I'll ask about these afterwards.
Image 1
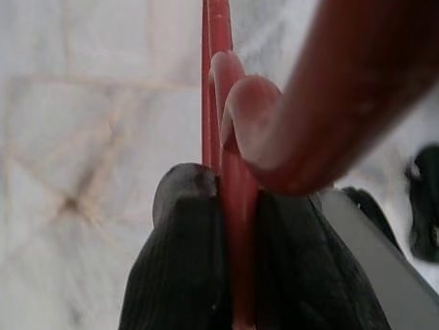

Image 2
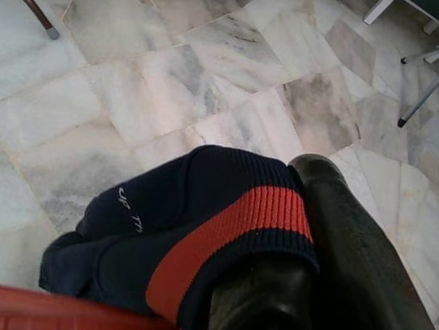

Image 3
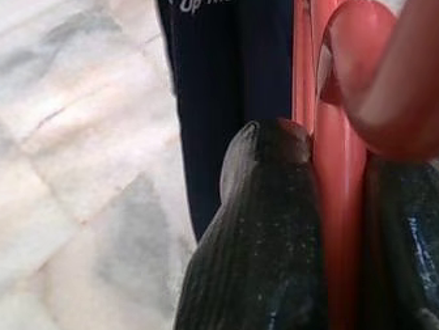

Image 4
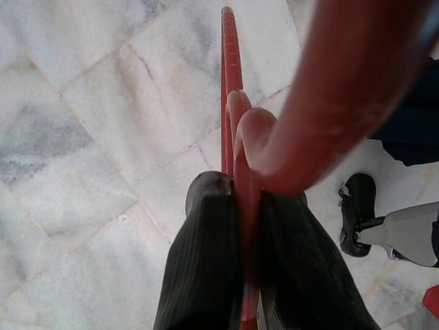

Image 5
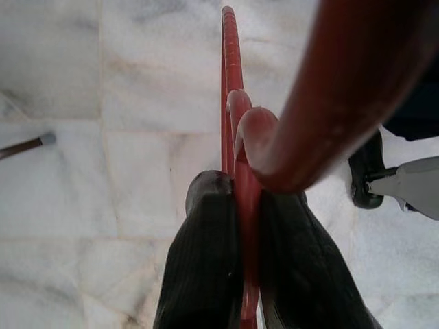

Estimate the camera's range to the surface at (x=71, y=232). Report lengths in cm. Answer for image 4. Approximately 70.4 cm.
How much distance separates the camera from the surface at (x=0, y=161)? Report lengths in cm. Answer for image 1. 69.0 cm, roughly.
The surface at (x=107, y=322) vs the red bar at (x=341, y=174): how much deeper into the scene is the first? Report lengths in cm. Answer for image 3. Estimated 81.5 cm.
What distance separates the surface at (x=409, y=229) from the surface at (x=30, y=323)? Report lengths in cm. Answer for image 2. approx 129.5 cm
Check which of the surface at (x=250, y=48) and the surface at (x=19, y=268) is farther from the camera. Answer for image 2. It's the surface at (x=250, y=48).
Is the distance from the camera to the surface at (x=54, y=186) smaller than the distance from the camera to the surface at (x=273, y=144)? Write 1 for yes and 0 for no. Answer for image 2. 1
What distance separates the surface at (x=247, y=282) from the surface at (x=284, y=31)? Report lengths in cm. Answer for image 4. Around 64.8 cm, point to point.
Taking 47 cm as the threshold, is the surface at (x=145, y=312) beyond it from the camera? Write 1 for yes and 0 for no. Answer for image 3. 1
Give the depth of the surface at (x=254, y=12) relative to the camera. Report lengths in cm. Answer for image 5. Roughly 60.8 cm from the viewpoint.
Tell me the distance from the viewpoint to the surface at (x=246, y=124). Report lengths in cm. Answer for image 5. The camera is 9.1 cm from the surface at (x=246, y=124).
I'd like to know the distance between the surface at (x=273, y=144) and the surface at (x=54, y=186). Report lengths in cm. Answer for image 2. Close to 64.0 cm.
